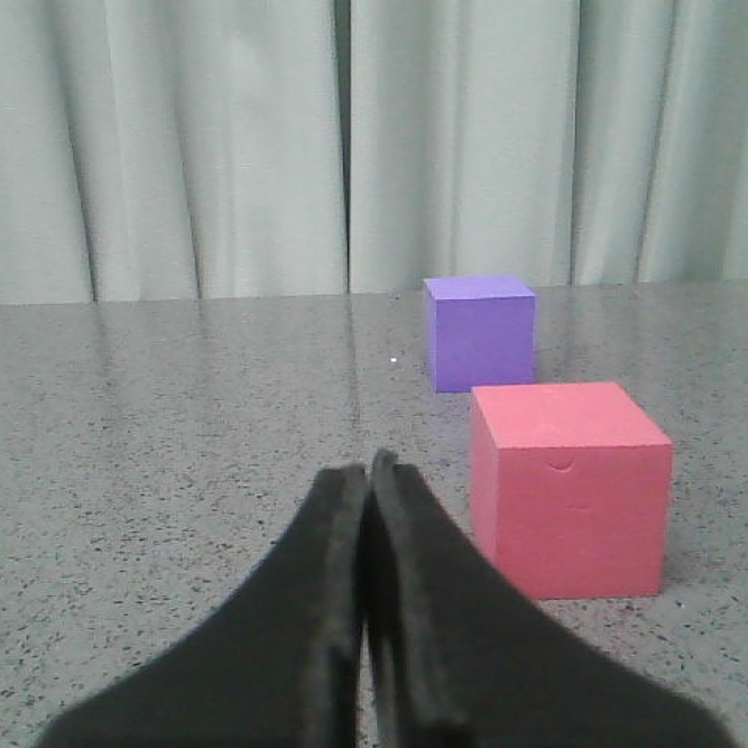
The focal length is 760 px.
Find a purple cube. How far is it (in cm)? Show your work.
Location: (480, 315)
Endpoints: (428, 334), (532, 330)
Size in pixels = √((532 - 428)² + (334 - 330)²) = 104 px
Physical size ≈ 6.3 cm
Depth = focal length · physical size / size in pixels = 760 · 6.3 / 104 = 46.0 cm
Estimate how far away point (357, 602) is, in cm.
9.1
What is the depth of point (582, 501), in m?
0.264
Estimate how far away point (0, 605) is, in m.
0.283
